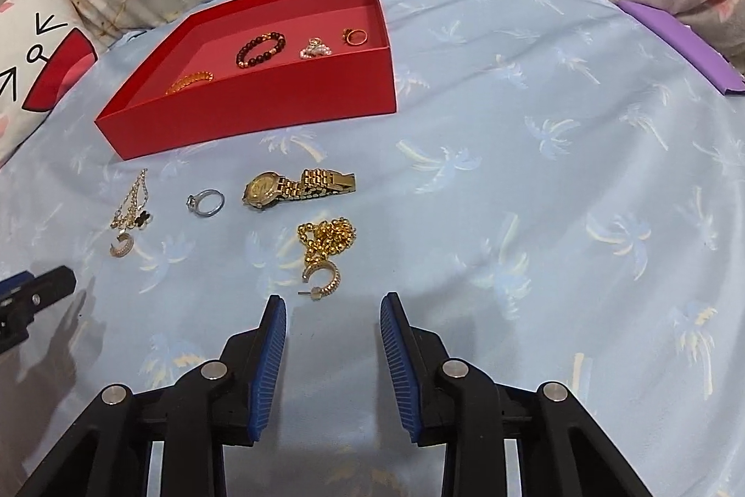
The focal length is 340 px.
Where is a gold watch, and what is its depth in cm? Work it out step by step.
Location: (268, 188)
Endpoints: (243, 194), (351, 174)
Span in the image = √((351 − 243)² + (194 − 174)²) = 110 px
True span ≈ 6.3 cm
Depth = focal length × true span ÷ span in the image = 340 × 6.3 ÷ 110 = 19.5 cm
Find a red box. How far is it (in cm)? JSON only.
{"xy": [286, 91], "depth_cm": 20.8}
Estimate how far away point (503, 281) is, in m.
0.134
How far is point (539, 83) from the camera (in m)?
0.215
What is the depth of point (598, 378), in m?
0.097
